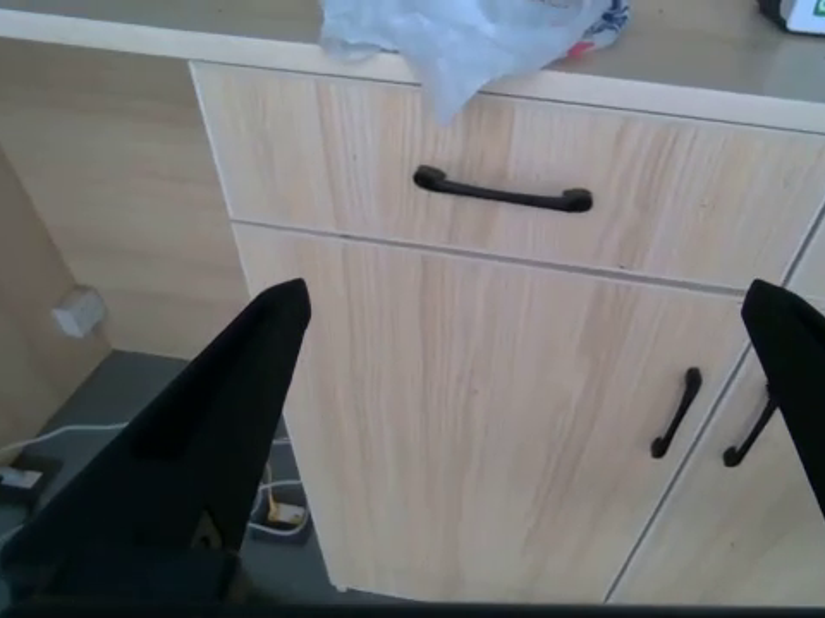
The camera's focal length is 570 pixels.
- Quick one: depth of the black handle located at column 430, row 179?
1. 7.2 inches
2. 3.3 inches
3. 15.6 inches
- 3
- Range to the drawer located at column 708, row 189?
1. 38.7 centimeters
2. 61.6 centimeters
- 1
